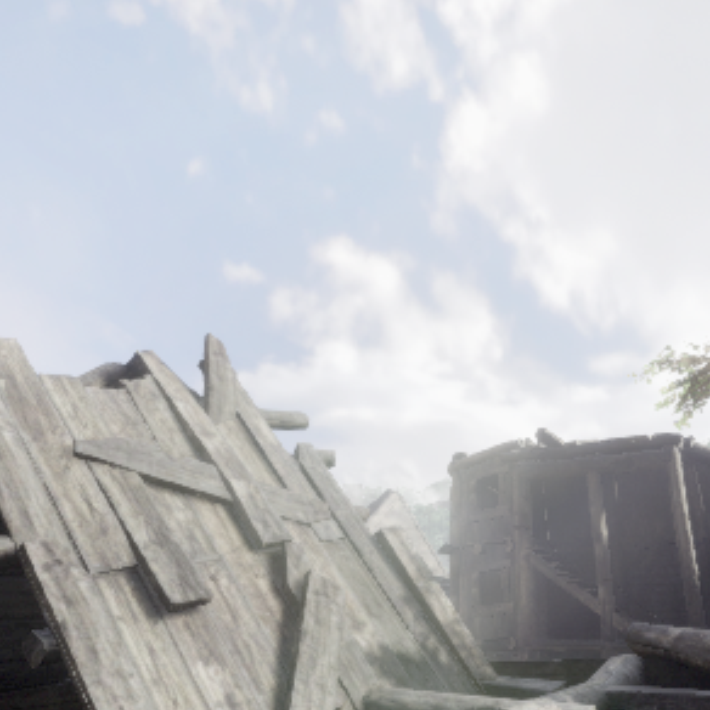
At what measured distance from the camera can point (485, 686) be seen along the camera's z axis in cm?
705

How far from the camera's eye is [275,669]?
5856mm

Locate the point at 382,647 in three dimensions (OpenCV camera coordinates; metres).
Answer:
(0.27, 2.62, 6.71)

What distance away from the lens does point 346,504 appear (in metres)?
8.15

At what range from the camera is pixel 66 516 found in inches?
231

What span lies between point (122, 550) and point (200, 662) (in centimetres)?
101

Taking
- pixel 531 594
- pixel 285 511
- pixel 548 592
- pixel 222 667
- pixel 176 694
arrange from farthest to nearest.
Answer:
pixel 548 592
pixel 531 594
pixel 285 511
pixel 222 667
pixel 176 694

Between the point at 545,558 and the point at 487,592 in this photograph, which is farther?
the point at 487,592

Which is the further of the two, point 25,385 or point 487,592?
point 487,592

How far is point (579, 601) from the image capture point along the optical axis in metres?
22.6

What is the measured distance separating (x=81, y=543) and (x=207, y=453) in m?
1.78

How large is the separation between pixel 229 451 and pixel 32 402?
1788mm

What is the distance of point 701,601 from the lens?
62.1ft

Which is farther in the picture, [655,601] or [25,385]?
[655,601]

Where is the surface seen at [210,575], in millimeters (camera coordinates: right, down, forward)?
(-1119, 1792, 6261)

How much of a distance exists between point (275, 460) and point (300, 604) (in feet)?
6.18

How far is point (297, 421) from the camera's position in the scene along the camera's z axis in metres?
9.10

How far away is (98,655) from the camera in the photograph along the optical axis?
16.7 feet

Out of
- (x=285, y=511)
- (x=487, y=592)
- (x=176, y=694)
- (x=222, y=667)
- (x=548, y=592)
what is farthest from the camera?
(x=487, y=592)

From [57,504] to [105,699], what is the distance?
1.60m

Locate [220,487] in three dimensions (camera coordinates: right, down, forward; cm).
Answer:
(-117, 123, 708)

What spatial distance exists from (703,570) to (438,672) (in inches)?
676

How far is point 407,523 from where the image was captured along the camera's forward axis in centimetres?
3081
